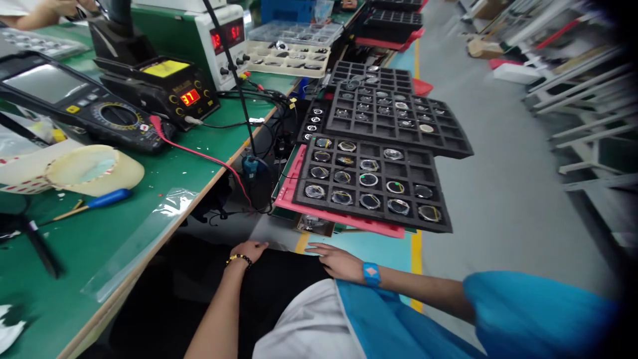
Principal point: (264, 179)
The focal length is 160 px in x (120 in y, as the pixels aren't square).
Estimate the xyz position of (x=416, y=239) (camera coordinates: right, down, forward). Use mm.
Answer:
(941, 494, 963)

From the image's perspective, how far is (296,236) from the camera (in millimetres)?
896

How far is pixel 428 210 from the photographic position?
393 millimetres

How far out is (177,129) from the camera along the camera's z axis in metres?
0.291

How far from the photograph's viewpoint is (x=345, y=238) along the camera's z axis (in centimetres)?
90.6

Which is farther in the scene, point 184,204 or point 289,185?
point 289,185

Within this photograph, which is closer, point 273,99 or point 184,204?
point 184,204

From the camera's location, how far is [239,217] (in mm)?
911

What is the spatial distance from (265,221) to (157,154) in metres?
0.829

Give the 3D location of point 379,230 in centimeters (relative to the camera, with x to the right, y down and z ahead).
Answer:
(31.4, 18.6, 42.6)

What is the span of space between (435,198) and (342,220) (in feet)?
0.800

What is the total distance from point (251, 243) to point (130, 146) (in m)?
0.437

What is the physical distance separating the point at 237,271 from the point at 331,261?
22.8 centimetres

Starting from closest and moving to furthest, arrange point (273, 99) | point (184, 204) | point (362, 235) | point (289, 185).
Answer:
point (184, 204), point (273, 99), point (289, 185), point (362, 235)

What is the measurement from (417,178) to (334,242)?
2.277ft

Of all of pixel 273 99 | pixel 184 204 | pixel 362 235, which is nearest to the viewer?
pixel 184 204

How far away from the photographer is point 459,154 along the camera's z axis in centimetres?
47.4

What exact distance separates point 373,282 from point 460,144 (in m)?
0.617

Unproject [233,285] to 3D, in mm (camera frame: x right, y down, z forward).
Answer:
(-68, 308, 340)

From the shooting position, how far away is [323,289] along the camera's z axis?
35.0 cm

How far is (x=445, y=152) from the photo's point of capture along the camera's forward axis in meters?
0.479

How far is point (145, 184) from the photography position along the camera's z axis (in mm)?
245
